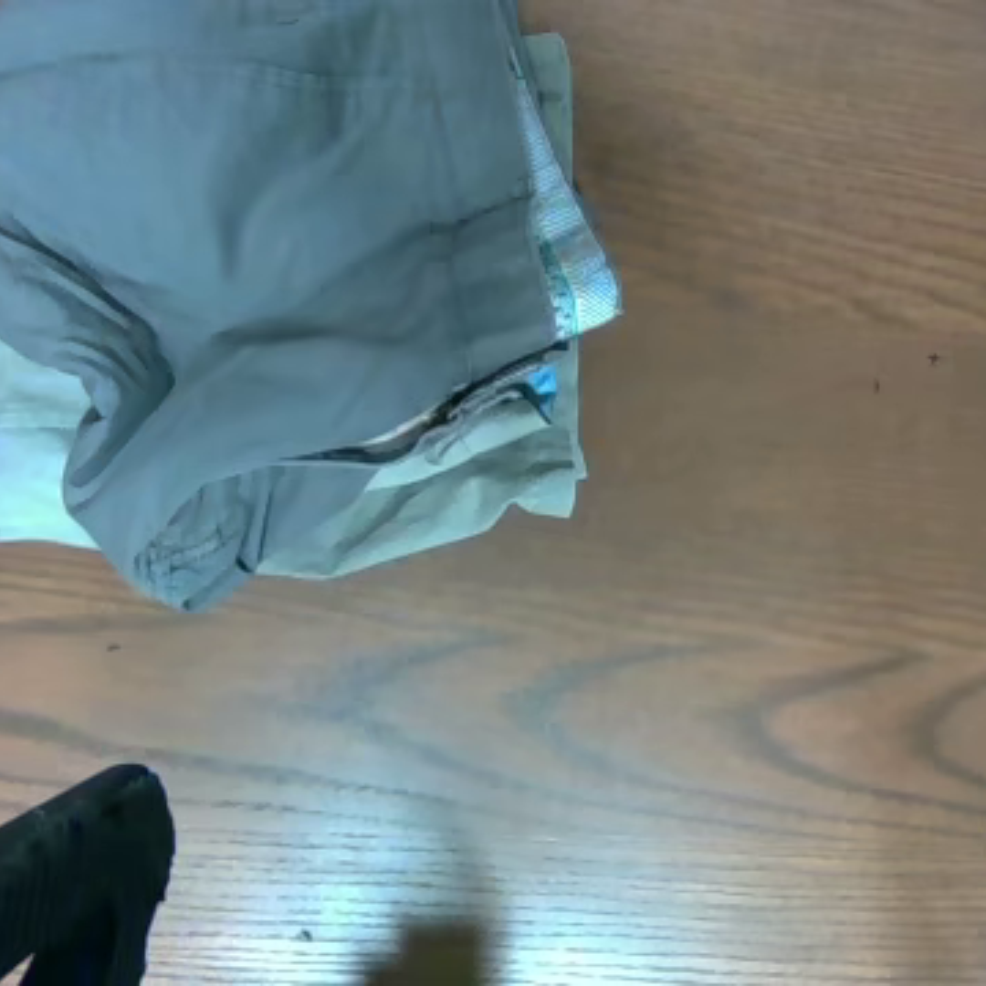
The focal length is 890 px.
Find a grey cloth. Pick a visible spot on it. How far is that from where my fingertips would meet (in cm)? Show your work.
Where the fingertips would meet: at (580, 809), depth ≈ 9.5 cm
Grey cloth: at (209, 179), depth ≈ 38.6 cm
Ahead = object depth − fingertip depth = 38.6 − 9.5 = 29.1 cm
Right of the fingertips ≈ -16.5 cm
Down from the fingertips ≈ -17.1 cm
Distance = √(ahead² + right² + down²) = √(29.1² + (-16.5)² + (-17.1)²) = 37.6 cm
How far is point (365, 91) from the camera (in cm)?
40.2
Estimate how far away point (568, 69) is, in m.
0.475
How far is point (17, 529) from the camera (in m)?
0.387
